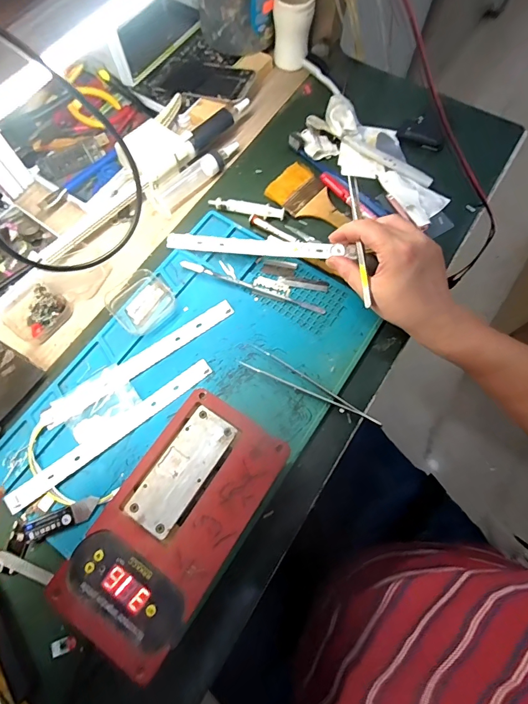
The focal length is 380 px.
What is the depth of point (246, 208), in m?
0.47
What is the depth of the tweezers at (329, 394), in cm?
38.9
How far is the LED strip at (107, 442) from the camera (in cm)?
37.8
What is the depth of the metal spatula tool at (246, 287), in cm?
43.2
